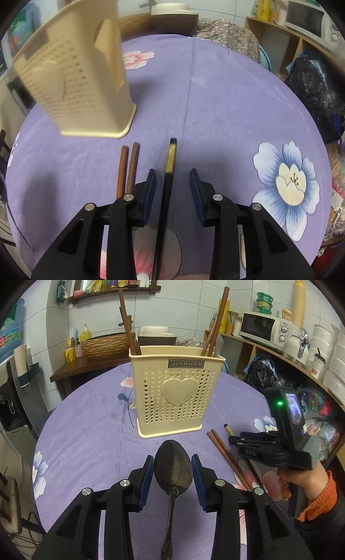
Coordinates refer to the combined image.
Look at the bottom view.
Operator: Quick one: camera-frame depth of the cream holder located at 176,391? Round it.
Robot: Estimated at 19 centimeters.
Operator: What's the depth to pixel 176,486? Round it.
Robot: The depth is 10 centimeters.
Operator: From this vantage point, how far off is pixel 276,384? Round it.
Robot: 57 centimeters from the camera.
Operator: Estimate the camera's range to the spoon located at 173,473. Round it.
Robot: The camera is 11 centimeters from the spoon located at 173,473.
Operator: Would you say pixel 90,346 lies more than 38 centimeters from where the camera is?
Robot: Yes
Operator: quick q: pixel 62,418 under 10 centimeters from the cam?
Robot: No
